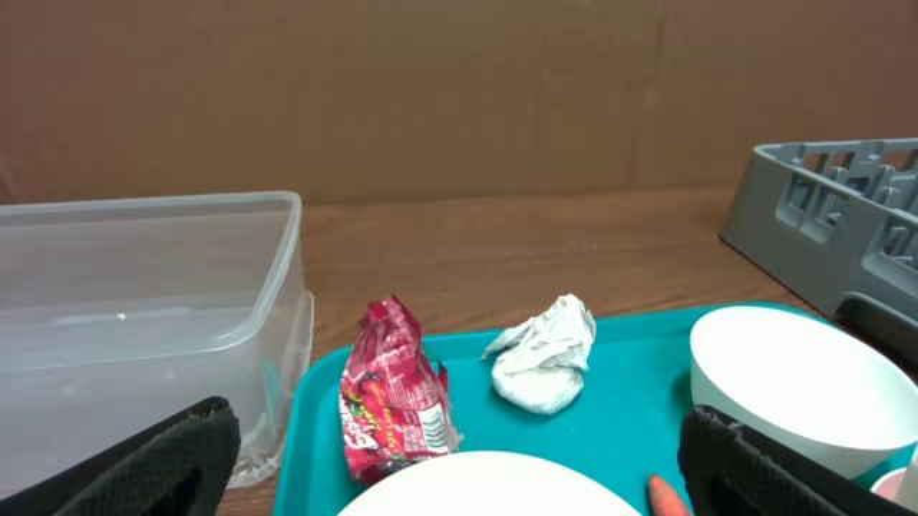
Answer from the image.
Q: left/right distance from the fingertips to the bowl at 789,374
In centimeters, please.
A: 22.0 cm to the right
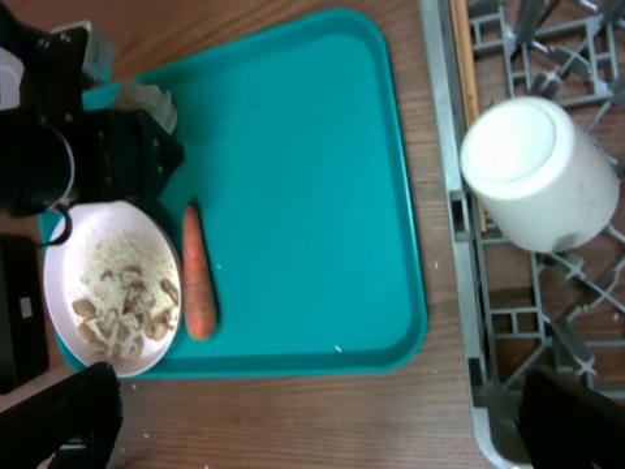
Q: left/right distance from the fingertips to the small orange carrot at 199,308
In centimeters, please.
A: 11.2 cm to the left
